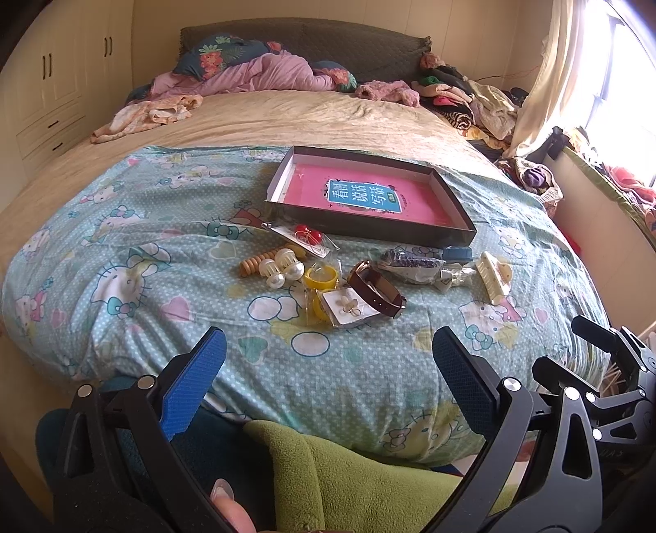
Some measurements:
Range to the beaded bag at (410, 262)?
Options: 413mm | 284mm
284mm

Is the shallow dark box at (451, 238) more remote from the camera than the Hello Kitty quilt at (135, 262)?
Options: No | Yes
Yes

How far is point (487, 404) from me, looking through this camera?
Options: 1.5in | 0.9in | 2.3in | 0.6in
2.3in

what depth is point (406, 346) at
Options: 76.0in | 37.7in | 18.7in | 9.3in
9.3in

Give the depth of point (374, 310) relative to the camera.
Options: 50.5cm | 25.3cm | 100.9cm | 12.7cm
25.3cm

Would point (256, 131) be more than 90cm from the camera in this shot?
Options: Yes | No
No

